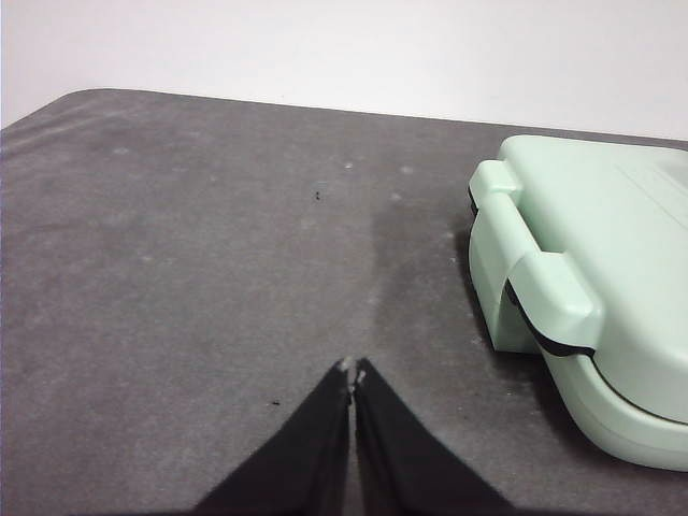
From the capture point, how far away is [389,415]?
91 mm

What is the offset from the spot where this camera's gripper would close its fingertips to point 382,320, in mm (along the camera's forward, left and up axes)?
(192, -18, -11)

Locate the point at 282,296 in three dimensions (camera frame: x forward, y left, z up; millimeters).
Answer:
(327, 47, -25)

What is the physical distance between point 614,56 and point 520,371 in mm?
554

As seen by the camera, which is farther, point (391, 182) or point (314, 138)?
point (314, 138)

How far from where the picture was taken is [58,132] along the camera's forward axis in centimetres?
52.8

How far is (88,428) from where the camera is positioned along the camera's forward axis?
233mm

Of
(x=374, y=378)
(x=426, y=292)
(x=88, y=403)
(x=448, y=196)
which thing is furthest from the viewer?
(x=448, y=196)

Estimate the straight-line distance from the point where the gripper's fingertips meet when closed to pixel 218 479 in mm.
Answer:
131

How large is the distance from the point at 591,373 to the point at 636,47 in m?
0.606

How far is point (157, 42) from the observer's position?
0.635m

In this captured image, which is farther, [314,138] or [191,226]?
[314,138]

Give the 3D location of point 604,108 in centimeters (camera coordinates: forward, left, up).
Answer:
(68.9, -35.4, 21.1)

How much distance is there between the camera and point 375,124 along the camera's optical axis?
2.108 feet

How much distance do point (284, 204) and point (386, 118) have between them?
29.0 centimetres

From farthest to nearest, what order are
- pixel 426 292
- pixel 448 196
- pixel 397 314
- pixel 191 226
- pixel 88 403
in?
pixel 448 196
pixel 191 226
pixel 426 292
pixel 397 314
pixel 88 403

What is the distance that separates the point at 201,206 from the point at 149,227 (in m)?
0.050

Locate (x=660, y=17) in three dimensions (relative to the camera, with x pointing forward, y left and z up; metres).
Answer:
(0.624, -0.395, 0.309)

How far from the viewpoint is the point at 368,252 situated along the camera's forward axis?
381 millimetres

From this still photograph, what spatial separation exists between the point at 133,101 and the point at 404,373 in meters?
0.548

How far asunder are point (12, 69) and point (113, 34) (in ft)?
0.500

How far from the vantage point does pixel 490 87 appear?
2.203 ft

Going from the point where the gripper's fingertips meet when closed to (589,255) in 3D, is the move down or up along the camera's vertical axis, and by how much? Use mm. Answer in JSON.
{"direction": "up", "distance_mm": 31}

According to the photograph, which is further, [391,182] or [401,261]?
[391,182]

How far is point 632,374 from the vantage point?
19.3 centimetres

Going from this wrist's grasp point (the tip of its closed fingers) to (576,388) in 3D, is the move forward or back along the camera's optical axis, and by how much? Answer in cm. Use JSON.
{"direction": "forward", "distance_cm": 10.0}

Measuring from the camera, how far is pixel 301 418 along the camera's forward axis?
0.090 metres
